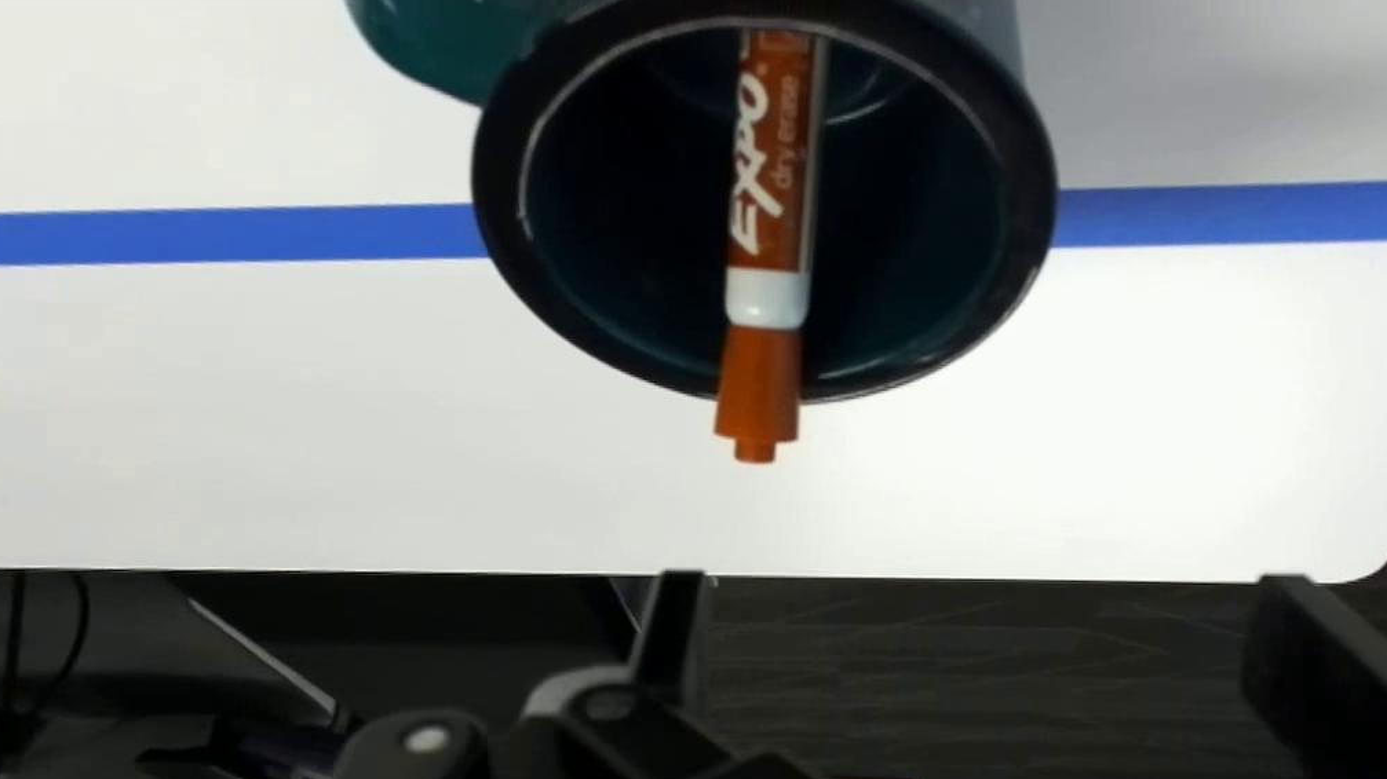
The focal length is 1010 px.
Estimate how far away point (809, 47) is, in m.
0.18
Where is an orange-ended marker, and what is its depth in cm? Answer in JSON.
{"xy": [783, 54], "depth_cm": 17.6}
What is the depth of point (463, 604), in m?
0.96
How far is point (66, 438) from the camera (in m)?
0.44
